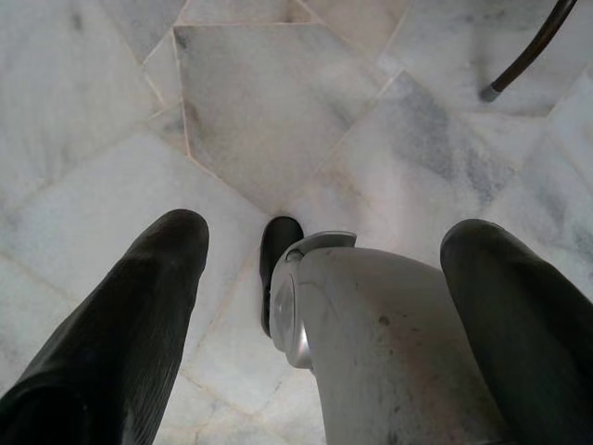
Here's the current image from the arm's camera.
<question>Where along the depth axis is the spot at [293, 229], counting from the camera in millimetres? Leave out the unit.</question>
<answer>606</answer>
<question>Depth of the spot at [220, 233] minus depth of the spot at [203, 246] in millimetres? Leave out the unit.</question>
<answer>510</answer>
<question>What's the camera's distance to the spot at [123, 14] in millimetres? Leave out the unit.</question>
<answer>595</answer>
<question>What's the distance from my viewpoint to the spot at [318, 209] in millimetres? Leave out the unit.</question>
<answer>626</answer>
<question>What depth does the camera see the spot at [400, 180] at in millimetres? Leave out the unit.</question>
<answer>641</answer>
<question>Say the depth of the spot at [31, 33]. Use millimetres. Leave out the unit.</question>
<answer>587</answer>
